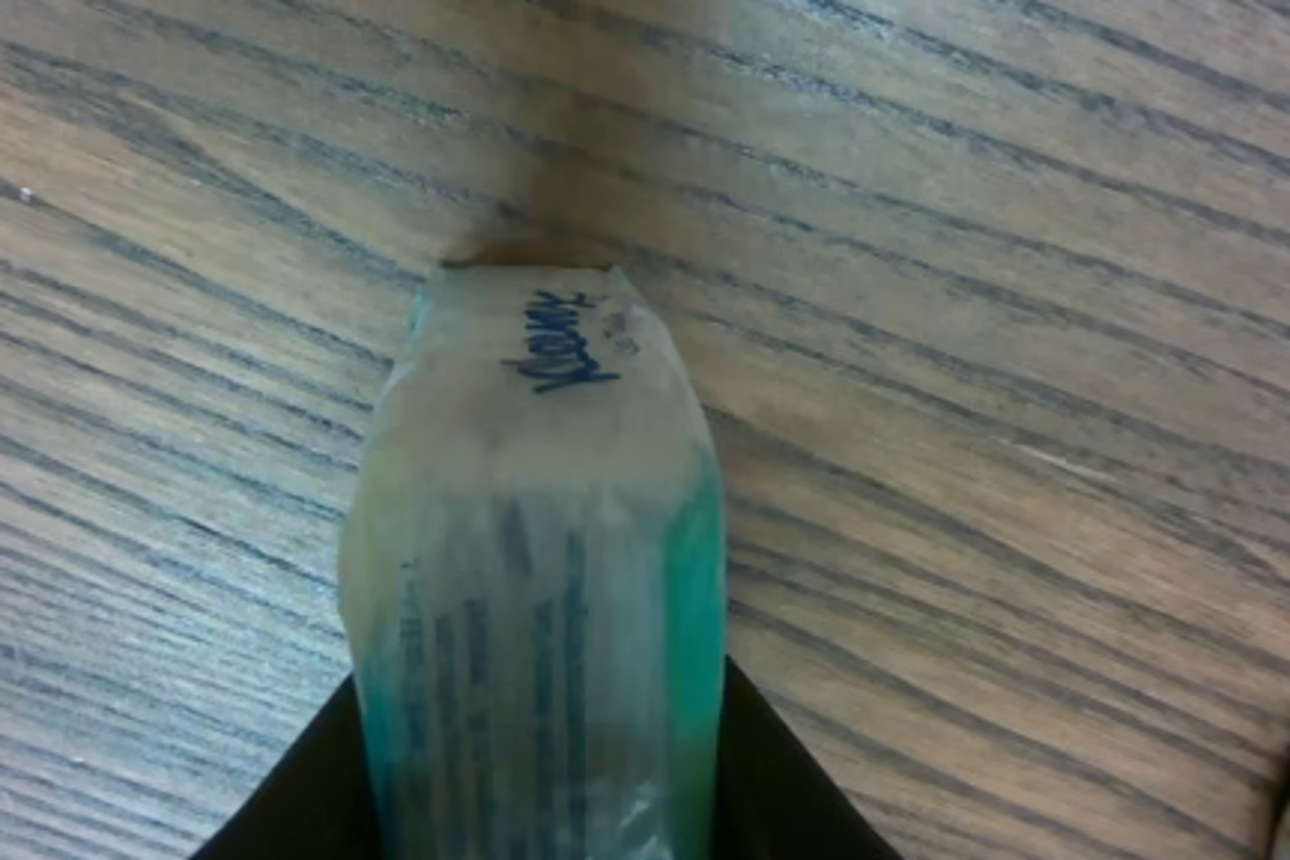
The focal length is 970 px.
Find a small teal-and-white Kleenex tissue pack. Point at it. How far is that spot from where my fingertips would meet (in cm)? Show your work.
Where the fingertips would meet: pixel (577, 695), depth ≈ 9.5 cm
Small teal-and-white Kleenex tissue pack: pixel (533, 565), depth ≈ 6.7 cm
Ahead = object depth - fingertip depth = 6.7 - 9.5 = -2.8 cm
Right of the fingertips ≈ -0.3 cm
Down from the fingertips ≈ -1.9 cm
Straight-line distance = √(ahead² + right² + down²) = √((-2.8)² + (-0.3)² + (-1.9)²) = 3.4 cm
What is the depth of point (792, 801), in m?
0.064
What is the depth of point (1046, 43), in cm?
10.2
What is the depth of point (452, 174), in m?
0.106
